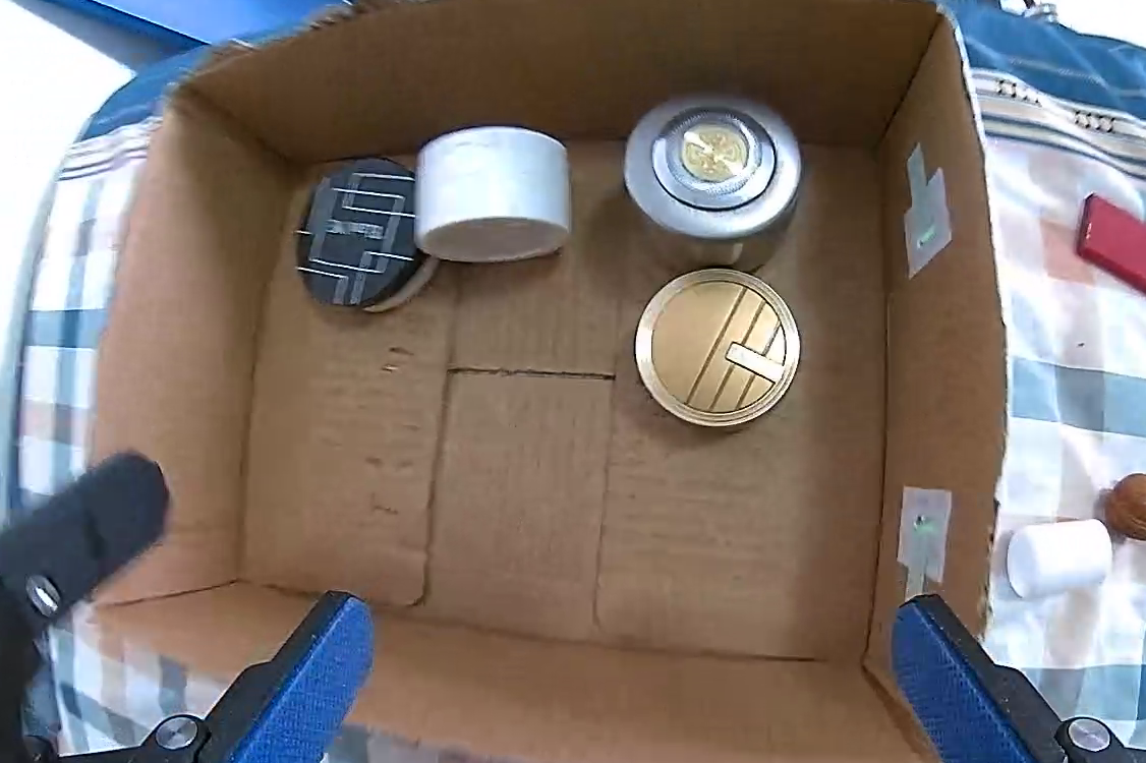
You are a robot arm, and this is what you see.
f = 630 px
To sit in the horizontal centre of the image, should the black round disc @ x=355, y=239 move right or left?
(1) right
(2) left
1
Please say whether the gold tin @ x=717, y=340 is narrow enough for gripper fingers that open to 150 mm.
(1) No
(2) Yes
2
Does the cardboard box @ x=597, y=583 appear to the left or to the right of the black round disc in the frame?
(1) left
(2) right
2
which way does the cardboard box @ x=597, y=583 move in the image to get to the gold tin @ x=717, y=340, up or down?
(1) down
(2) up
2
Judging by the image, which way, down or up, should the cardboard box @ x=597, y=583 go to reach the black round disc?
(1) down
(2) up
2
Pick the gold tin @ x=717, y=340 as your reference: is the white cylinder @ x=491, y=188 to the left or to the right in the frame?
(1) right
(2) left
2
